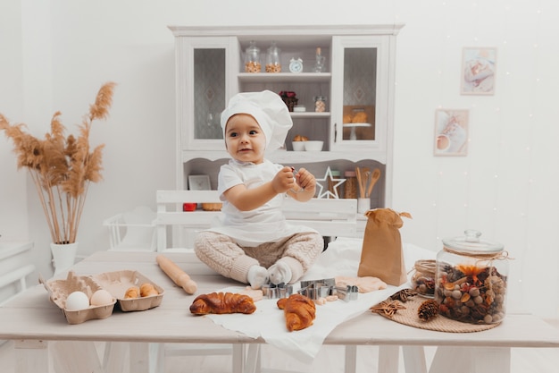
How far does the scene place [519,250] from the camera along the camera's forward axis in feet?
9.50

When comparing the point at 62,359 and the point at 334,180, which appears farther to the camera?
the point at 334,180

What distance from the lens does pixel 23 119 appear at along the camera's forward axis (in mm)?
2588

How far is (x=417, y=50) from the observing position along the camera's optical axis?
281 centimetres

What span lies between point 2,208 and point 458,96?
3.05 metres

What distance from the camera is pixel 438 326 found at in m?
0.78

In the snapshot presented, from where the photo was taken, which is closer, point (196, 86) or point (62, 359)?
point (62, 359)

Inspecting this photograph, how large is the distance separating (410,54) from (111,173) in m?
2.22

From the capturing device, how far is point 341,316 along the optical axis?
807mm

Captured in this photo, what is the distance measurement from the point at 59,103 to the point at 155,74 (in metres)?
0.71

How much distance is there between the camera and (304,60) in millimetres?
2795

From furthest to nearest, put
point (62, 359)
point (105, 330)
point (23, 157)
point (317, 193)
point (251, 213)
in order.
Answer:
point (317, 193) → point (23, 157) → point (251, 213) → point (62, 359) → point (105, 330)

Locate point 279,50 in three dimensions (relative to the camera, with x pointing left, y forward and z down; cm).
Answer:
(0, 263, -85)

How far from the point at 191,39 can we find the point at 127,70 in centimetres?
65

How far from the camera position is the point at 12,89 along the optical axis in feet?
8.35

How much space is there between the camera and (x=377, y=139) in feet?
8.21

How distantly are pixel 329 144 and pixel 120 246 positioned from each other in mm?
1478

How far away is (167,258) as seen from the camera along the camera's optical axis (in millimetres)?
1174

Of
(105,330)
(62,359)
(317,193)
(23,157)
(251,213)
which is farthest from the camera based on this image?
(317,193)

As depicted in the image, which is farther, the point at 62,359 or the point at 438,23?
the point at 438,23

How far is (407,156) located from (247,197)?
208cm

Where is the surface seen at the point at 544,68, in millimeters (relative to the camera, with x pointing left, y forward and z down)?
(-1770, 2793, -788)

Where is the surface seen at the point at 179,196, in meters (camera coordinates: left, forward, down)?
(0.43, 1.80, 0.04)
